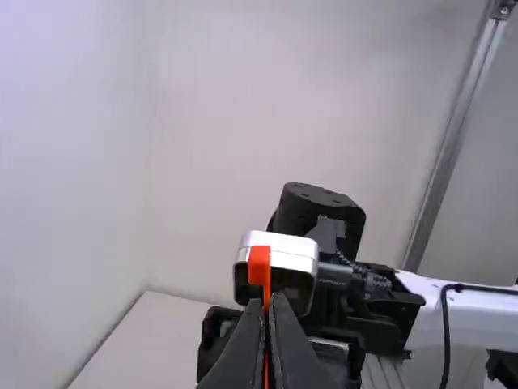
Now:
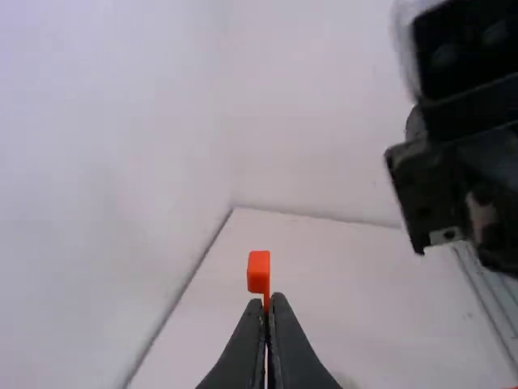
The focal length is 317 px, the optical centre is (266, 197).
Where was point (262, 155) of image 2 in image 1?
[177, 242]
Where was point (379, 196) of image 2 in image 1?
hidden
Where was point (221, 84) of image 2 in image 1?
[139, 174]
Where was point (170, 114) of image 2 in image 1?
[67, 211]
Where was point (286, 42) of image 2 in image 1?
[207, 143]
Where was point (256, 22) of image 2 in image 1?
[181, 122]
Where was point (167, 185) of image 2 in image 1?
[52, 284]
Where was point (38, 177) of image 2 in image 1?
out of view
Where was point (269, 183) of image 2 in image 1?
[182, 270]
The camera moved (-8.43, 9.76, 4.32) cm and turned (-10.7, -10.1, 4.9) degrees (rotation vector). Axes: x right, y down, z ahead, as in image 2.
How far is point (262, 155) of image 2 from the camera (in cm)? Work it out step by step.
Match in image 1: (177, 242)
Lens distortion: small
With the camera's turn undone = (177, 242) rotated by (10.7, 10.1, -4.9) degrees = (237, 187)
Shift in y = 187 − 155 = 32 px
Pixels from centre = 187 − 197 = -10 px
Depth = (focal length × move down − pixels from centre × move ahead) / shift = (317 × 9.76 − (-10) × 4.32) / 32 = (3093.92 − (-43.2)) / 32 = 3137.12 / 32 = 98.0 cm
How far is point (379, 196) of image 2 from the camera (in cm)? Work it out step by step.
Match in image 1: hidden, so can't triangulate
Depth ≈ 96.6 cm
